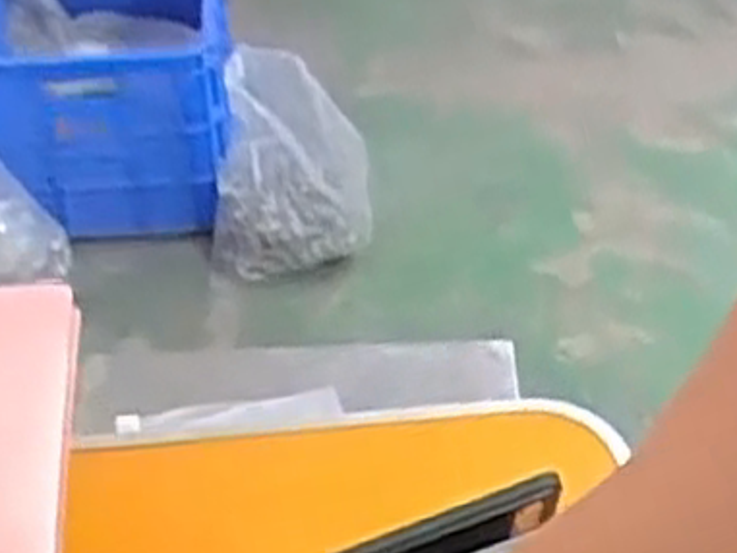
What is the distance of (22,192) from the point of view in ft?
5.672

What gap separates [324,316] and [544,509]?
1170 millimetres

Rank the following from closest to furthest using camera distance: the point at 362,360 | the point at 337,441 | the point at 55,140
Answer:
the point at 337,441
the point at 362,360
the point at 55,140

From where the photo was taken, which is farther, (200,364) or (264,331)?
(264,331)

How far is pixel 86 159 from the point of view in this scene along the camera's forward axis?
1804mm

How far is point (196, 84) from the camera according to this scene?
1.829 m

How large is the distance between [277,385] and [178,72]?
439mm

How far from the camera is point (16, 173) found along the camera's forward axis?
173.5 cm

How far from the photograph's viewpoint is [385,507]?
76.1 centimetres

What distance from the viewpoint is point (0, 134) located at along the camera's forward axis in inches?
67.35

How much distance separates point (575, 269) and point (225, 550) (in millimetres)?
1162

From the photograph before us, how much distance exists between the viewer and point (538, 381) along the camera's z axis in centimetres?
192.1

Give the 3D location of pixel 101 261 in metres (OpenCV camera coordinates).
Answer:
(-0.337, -0.017, 1.830)

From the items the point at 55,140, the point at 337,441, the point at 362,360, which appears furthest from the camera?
the point at 55,140

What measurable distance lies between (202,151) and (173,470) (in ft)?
3.939

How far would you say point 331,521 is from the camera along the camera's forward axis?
755 mm

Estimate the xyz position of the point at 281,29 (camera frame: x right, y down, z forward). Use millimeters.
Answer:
(-154, -442, 2599)

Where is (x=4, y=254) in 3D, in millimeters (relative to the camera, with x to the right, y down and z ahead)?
(-431, -24, 1728)

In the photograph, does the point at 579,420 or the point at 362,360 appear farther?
the point at 362,360

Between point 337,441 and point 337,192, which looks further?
point 337,192

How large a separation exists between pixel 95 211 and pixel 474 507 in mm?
1260

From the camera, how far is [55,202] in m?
1.800

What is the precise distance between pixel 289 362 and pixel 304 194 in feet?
1.095
